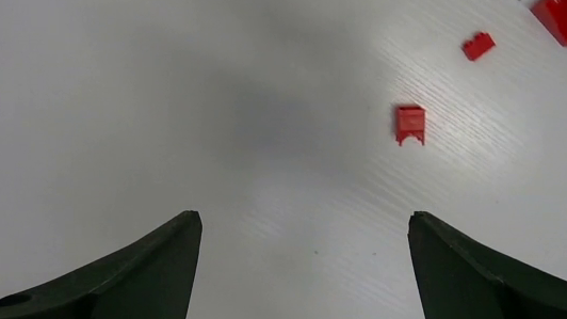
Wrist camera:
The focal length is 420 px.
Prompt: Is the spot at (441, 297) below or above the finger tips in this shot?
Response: Below.

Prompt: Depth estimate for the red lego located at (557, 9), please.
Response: Around 23.5 cm.

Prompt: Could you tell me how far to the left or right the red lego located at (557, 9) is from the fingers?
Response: Right: 14.4 cm.

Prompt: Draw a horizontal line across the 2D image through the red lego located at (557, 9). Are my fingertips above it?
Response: No.

